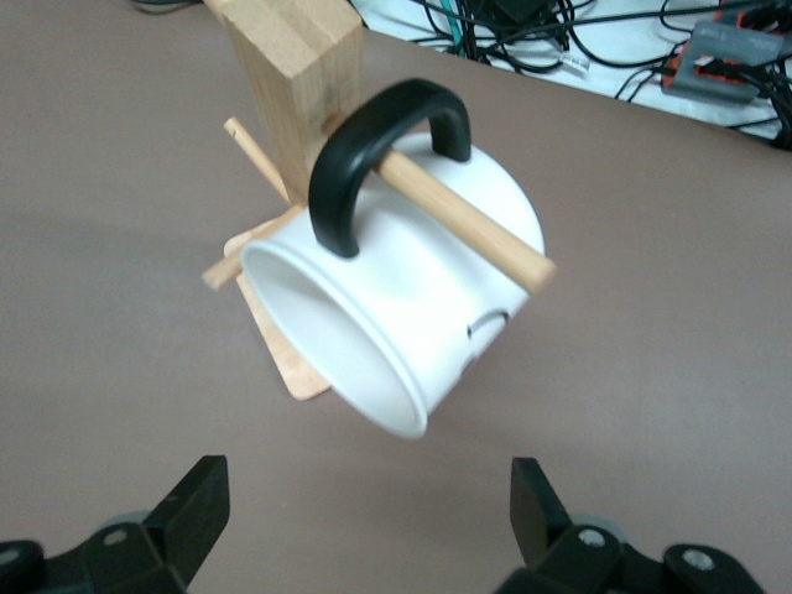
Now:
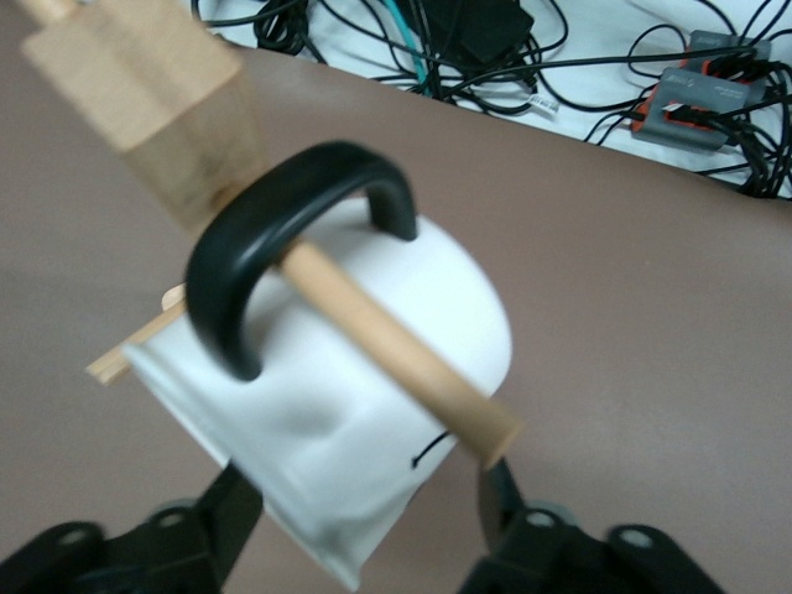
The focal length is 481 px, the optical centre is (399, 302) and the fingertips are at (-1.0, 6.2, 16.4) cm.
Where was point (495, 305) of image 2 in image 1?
[529, 215]
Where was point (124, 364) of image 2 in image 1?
[233, 270]
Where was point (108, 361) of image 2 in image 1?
[218, 269]
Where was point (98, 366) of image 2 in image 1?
[211, 274]
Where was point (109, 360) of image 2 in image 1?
[220, 268]
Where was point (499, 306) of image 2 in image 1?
[534, 214]
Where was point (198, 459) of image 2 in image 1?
[261, 389]
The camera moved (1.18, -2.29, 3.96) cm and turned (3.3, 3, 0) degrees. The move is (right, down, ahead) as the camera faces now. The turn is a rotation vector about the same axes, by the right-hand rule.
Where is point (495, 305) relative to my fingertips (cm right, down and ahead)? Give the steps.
In image 1: (529, 215)
Lens distortion: small
Without the rotation = (529, 215) rotated by (-3.3, -3, 0) degrees = (501, 244)
Shift in y = 244 − 305 = -61 px
Pixels from centre = 244 − 302 = -58 px
Depth = (focal length × move down − pixels from centre × move ahead) ÷ shift = (481 × (-2.29) − (-58) × 3.96) ÷ (-61) = (-1101.49 − (-229.68)) ÷ (-61) = -871.81 ÷ (-61) = 14.3 cm
Right of the camera = (x − centre x) × depth ÷ focal length = (495 − 399) × 14.3 ÷ 481 = 2.9 cm
Down from the camera = (y − centre y) × depth ÷ focal length = (305 − 302) × 14.3 ÷ 481 = 0.1 cm
Offset = (right, down, depth) − fingertips = (2.9, 0.1, 14.3) − (-1.0, 6.2, 16.4) = (3.9, -6.1, -2.1) cm
Would closing now pinch that exact spot? no
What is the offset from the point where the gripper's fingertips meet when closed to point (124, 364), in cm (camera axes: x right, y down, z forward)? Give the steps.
In image 1: (233, 270)
Lens distortion: small
Without the rotation = (233, 270) rotated by (-3.3, -3, 0) degrees = (205, 297)
Shift in x = 205 − 124 = 81 px
Pixels from centre = 205 − 399 = -194 px
Depth = (focal length × move right − pixels from centre × move ahead) ÷ shift = (481 × 1.18 − (-194) × 3.96) ÷ 81 = (567.58 − (-768.24)) ÷ 81 = 1335.82 ÷ 81 = 16.5 cm
Right of the camera = (x − centre x) × depth ÷ focal length = (124 − 399) × 16.5 ÷ 481 = -9.4 cm
Down from the camera = (y − centre y) × depth ÷ focal length = (364 − 302) × 16.5 ÷ 481 = 2.1 cm
Offset = (right, down, depth) − fingertips = (-9.4, 2.1, 16.5) − (-1.0, 6.2, 16.4) = (-8.4, -4.1, 0.1) cm
Would closing now pinch that exact spot? no
